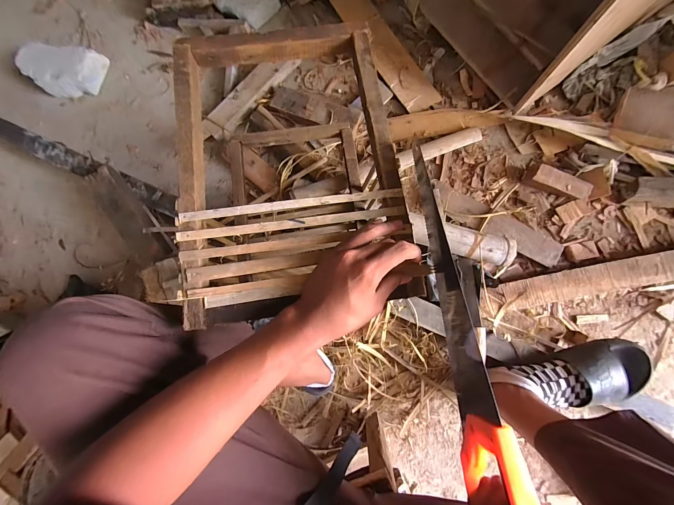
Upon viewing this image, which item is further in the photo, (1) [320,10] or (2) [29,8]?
(2) [29,8]

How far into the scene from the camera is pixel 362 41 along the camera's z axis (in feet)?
1.258

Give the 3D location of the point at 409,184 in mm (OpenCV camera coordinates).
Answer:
(185, -173, 726)

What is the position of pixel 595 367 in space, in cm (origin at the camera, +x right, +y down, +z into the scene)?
(48.0, 21.4, 53.2)

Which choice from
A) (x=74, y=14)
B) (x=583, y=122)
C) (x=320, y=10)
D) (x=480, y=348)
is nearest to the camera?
(x=480, y=348)

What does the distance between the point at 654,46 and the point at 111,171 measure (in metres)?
1.292

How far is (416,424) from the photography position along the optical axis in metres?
0.670

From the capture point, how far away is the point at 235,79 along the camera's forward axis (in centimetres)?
79.2

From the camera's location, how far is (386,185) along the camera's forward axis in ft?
1.197

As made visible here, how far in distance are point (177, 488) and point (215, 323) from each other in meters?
0.151

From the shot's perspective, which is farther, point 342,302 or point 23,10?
point 23,10

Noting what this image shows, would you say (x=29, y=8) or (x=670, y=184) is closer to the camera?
(x=670, y=184)

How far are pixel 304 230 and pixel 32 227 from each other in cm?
82.4

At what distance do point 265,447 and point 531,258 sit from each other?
66.6 cm

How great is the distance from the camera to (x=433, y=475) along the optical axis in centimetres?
65.3

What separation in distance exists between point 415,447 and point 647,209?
75.7cm

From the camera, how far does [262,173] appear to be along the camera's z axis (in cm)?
73.4

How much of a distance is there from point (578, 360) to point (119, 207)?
103.9cm

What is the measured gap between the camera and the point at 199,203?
0.357m

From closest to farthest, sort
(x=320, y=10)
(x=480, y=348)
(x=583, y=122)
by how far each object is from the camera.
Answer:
1. (x=480, y=348)
2. (x=583, y=122)
3. (x=320, y=10)

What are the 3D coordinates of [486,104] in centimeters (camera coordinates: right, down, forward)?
(37.1, -36.9, 71.1)

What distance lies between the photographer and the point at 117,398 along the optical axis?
10.77 inches

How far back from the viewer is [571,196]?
0.658 m
